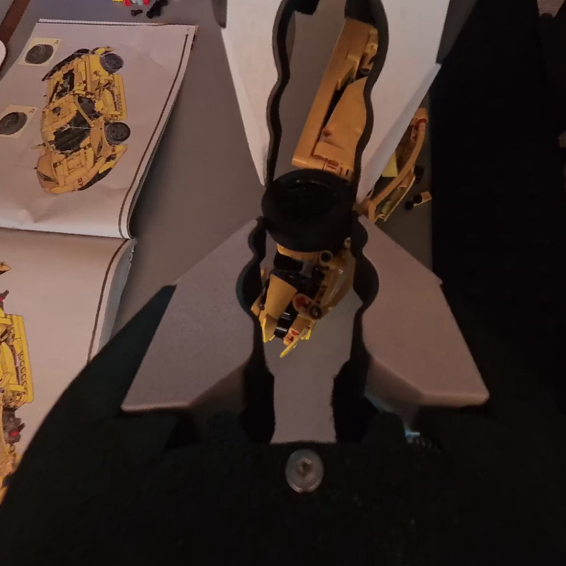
How far back from the lens is pixel x=192, y=191? Answer: ~29.7 cm
How far back from the lens is pixel x=143, y=353? Answer: ~7.8 cm
How far back from the lens is pixel x=544, y=215? Answer: ~22.4 cm
How far back from the lens is pixel x=86, y=408? Answer: ~6.9 cm
How far back from the lens is pixel x=224, y=259? Answer: ~10.6 cm
How far back from the lens is pixel x=469, y=50? Answer: ~26.5 cm
how far is pixel x=192, y=191 from pixel x=143, y=353 in real life Answer: ~24.7 cm
Does the gap between the lens and pixel x=4, y=472 exceed 10 cm? (Y/N) Answer: Y
